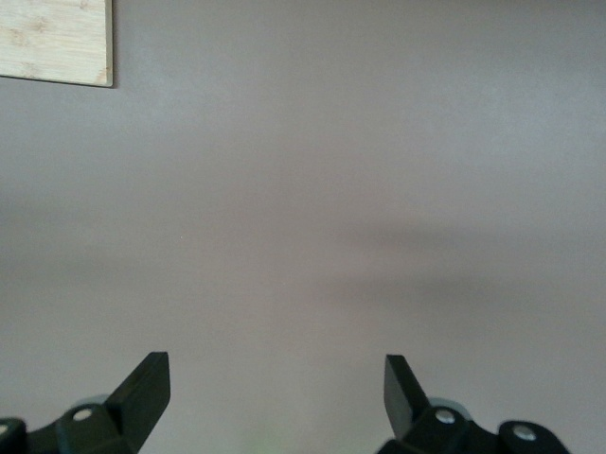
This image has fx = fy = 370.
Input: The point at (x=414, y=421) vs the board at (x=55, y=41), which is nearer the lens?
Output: The point at (x=414, y=421)
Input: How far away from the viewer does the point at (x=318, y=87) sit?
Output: 0.503 m
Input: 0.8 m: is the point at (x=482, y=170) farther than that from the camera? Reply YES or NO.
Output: NO
